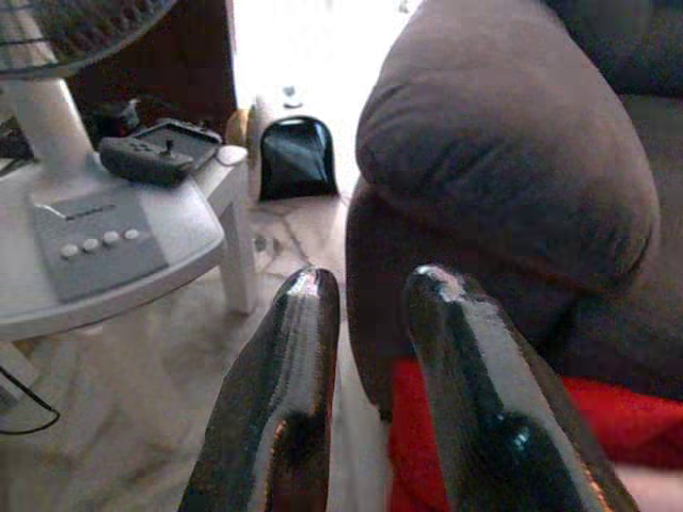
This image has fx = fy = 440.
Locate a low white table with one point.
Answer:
(237, 254)
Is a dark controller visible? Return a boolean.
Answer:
True
